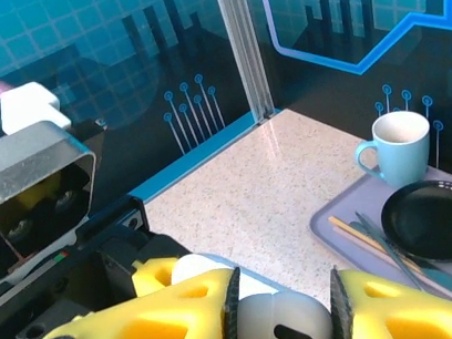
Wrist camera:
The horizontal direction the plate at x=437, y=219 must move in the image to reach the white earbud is left.
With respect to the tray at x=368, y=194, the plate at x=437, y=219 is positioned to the right in the frame.
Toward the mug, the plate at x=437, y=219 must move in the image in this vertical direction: up.
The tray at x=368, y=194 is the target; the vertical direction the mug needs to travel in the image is down.
